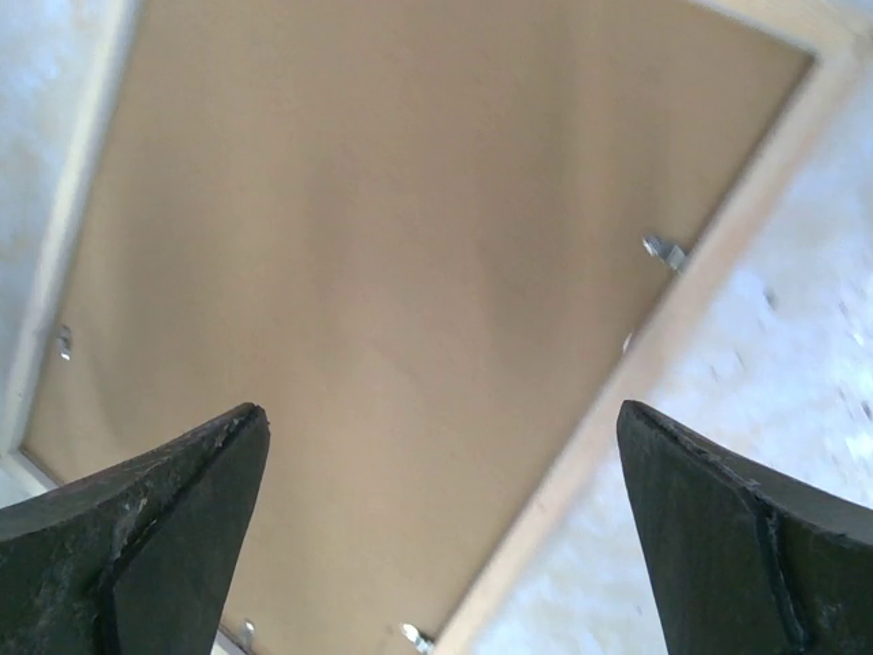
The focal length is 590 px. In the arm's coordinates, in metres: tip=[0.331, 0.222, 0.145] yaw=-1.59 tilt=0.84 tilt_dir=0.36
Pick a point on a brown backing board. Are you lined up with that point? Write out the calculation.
Brown backing board: at (394, 171)
Spot straight below the gripper: (555, 348)
Offset right in the picture ≈ -0.079 m
Offset up in the picture ≈ 0.082 m
Picture right, in the arm's axes = (cos(yaw), sin(yaw)) = (cos(-1.59), sin(-1.59)) = (-0.019, -1.000)
Picture up, in the arm's axes = (-sin(yaw), cos(yaw)) = (1.000, -0.019)
Move = offset right × picture right + offset up × picture up = -0.079 × (-0.019, -1.000) + 0.082 × (1.000, -0.019) = (0.084, 0.077) m
Target = tip + move = (0.331, 0.222) + (0.084, 0.077) = (0.415, 0.299) m
Length of the move = √(0.084² + 0.077²) = 0.114 m
Lined up (within 0.02 m)? 0.114 ≥ 0.02, so no
